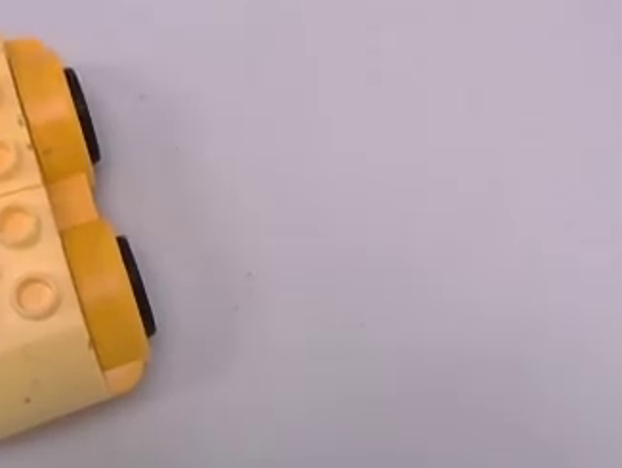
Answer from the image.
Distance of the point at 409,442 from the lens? 208mm
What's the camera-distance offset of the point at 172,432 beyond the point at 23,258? 34mm
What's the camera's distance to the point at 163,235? 207mm
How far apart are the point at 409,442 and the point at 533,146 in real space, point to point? 100mm
